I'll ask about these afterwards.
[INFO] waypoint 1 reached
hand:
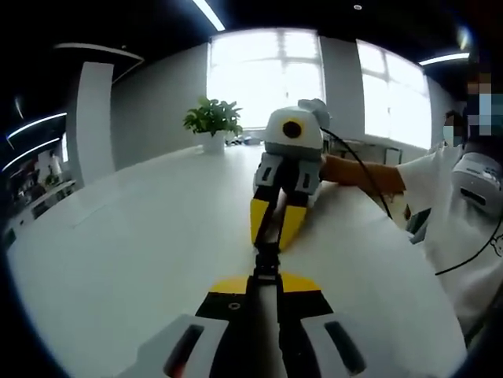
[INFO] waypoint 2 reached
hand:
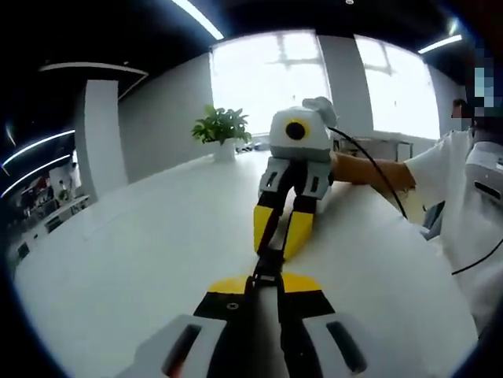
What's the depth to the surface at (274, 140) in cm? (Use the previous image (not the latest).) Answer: 19.2
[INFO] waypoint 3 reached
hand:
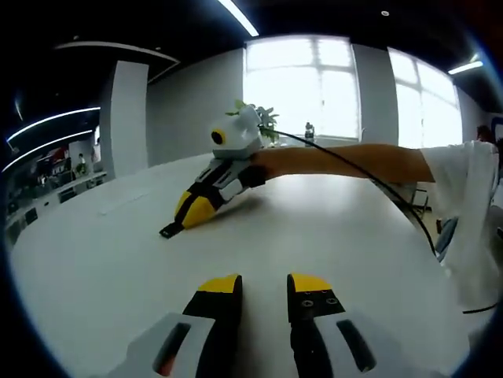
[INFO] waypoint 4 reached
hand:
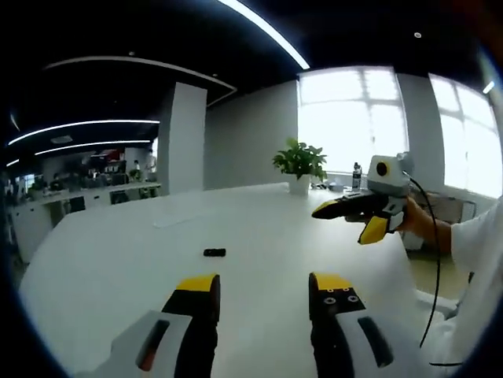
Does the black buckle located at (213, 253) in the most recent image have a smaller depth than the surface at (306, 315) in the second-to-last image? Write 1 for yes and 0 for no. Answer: 0
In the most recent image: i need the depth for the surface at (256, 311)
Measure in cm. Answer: 16.2
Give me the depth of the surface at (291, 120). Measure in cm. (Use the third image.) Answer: 220.3
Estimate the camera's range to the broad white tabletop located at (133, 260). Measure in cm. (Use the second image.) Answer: 16.3
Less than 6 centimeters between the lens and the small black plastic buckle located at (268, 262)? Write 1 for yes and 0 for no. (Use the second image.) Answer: 0
